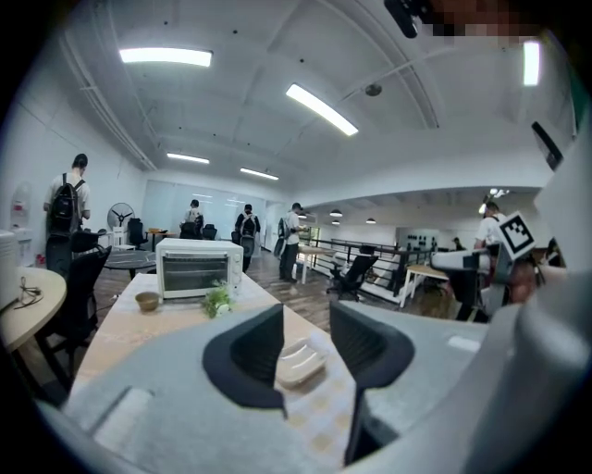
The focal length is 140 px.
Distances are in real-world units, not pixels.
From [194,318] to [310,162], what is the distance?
5.311 metres

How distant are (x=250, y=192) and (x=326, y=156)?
295.0 centimetres

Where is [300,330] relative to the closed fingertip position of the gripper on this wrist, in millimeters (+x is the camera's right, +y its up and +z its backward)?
(-14, -325, -380)

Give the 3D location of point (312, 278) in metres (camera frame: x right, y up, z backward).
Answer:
(0.269, -1.124, -3.489)

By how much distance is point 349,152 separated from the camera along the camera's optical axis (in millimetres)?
3399

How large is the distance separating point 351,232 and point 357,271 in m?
5.066

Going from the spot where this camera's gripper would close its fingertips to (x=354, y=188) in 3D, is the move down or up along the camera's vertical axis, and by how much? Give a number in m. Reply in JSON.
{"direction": "up", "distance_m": 1.196}

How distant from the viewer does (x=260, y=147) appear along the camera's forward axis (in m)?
3.951

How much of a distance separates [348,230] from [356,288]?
4976 millimetres

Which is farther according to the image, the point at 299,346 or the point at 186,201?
the point at 186,201

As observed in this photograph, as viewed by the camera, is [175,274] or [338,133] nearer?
[175,274]

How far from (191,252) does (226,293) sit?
248mm

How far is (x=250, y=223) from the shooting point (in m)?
3.259

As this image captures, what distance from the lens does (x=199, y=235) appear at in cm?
168.9

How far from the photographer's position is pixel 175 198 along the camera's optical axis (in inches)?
140.64

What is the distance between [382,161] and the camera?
2636 millimetres

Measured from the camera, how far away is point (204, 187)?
13.275 feet

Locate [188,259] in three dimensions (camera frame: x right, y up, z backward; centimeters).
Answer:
(-53.1, -11.8, -54.5)

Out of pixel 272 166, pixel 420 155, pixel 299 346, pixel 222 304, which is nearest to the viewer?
pixel 299 346

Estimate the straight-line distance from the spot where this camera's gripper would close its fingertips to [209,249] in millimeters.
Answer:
668

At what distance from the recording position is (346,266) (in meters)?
2.675

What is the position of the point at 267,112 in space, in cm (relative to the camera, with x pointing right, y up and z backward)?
(-75.8, 272.9, -249.2)

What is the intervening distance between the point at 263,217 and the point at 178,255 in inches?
194.50

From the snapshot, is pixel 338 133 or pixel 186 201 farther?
pixel 186 201

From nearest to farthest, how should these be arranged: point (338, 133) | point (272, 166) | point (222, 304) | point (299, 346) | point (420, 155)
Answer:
1. point (299, 346)
2. point (222, 304)
3. point (420, 155)
4. point (338, 133)
5. point (272, 166)

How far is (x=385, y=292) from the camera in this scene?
244.7 cm

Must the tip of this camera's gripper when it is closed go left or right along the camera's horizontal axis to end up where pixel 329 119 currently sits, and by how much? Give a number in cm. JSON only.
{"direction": "right", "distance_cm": 39.4}
